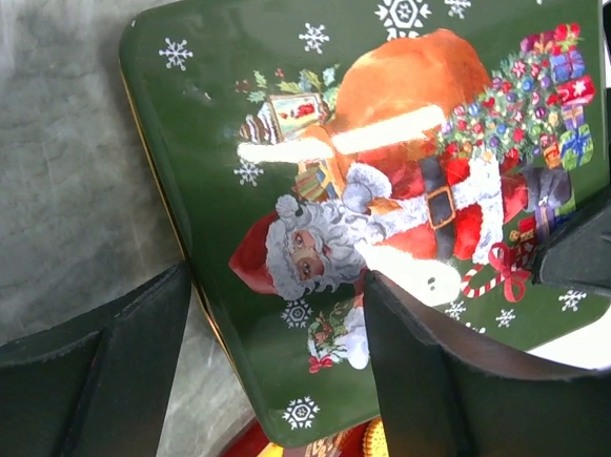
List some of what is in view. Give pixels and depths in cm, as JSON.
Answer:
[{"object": "tin lid", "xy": [379, 183], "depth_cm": 14.4}]

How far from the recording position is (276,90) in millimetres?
128

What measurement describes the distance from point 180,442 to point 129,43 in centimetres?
17.7

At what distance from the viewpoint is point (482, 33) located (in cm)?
14.3

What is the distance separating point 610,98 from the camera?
0.205 metres

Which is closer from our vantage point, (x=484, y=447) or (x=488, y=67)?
(x=484, y=447)

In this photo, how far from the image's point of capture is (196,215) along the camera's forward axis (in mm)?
130

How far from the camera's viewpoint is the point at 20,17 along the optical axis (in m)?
0.112

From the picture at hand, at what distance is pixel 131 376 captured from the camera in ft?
0.314

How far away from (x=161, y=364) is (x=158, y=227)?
0.064 metres

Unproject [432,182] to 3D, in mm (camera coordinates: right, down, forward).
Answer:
(46, -17, 150)

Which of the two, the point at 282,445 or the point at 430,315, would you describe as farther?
the point at 282,445

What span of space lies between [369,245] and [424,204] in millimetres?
25

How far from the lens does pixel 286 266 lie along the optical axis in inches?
5.59

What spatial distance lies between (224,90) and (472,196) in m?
0.098

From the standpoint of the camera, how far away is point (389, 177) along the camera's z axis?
0.145 m

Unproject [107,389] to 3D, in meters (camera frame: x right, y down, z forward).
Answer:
(-0.041, 0.033, 0.083)

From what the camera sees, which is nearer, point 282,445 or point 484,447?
point 484,447
